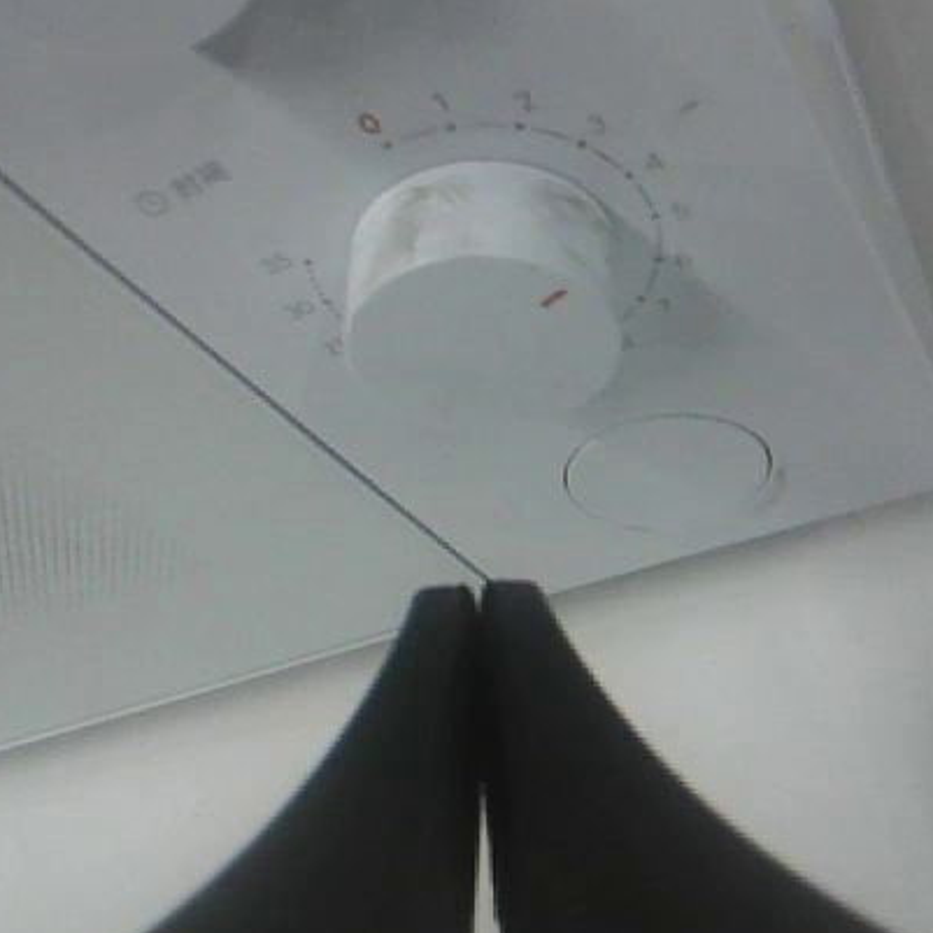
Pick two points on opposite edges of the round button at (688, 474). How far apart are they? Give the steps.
True size ≈ 3.5 cm
Opposite edges: (564, 474), (771, 474)
Size in the image = 771 - 564 = 207 px
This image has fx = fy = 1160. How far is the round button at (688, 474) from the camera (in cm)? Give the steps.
Distance = focal length · true size / size in the image = 1160 · 3.5 / 207 = 19.6 cm
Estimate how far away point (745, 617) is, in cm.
23.1
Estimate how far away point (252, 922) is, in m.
0.065
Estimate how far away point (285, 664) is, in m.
0.257
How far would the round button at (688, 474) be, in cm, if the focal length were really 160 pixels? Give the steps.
Distance = focal length · true size / size in the image = 160 · 3.5 / 207 = 2.7 cm
